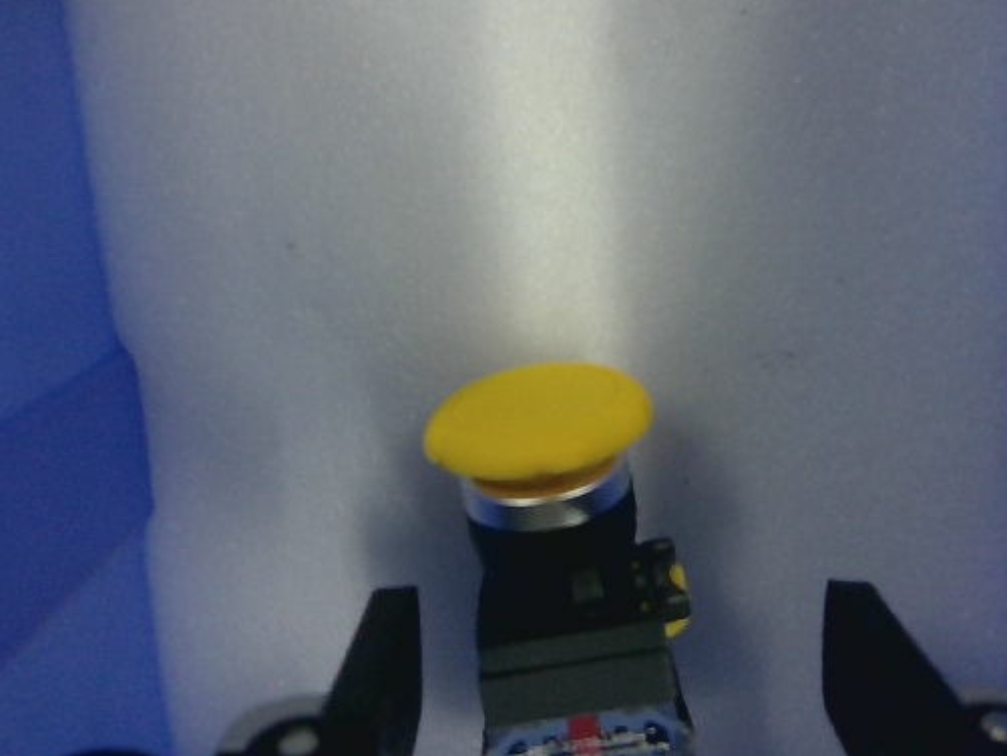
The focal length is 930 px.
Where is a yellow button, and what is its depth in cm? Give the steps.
Pixel: (535, 423)
Edges: (429, 424), (648, 424)
Size in the image = 648 − 429 = 219 px
True size ≈ 3.9 cm
Distance from the camera = focal length × true size ÷ size in the image = 930 × 3.9 ÷ 219 = 16.6 cm
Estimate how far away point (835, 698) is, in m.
0.15
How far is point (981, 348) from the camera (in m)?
0.18
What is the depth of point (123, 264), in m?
0.18
